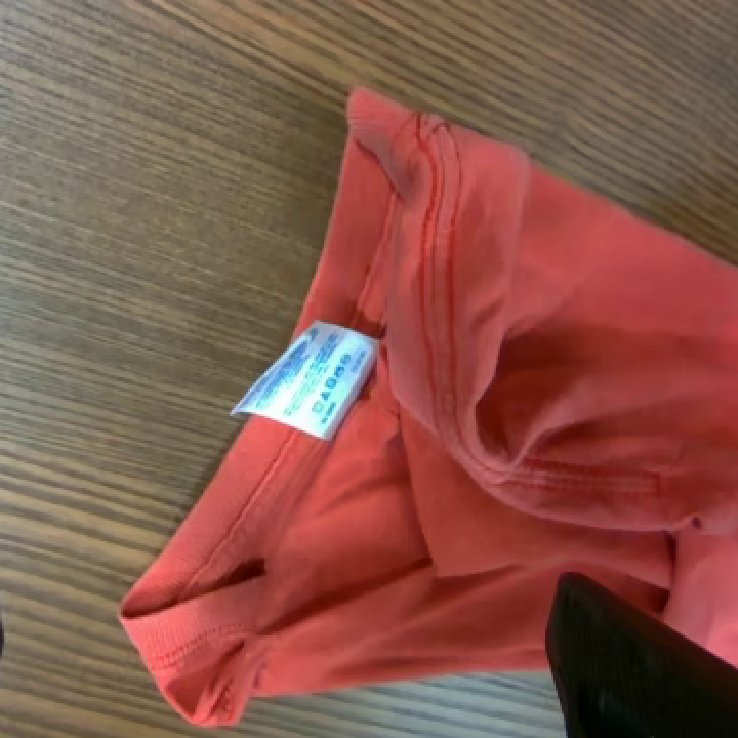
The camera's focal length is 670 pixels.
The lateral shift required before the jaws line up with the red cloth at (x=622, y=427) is 10.2 cm right.
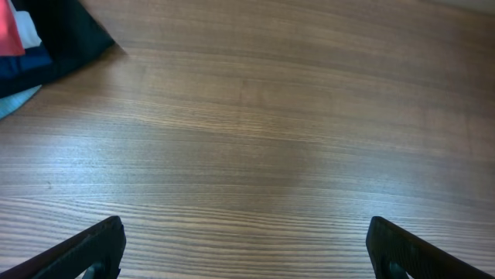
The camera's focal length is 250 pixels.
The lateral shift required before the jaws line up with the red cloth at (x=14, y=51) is 26.3 cm left.
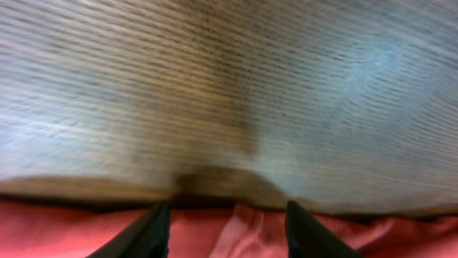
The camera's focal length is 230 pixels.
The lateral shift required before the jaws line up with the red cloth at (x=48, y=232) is 6.4 cm left.
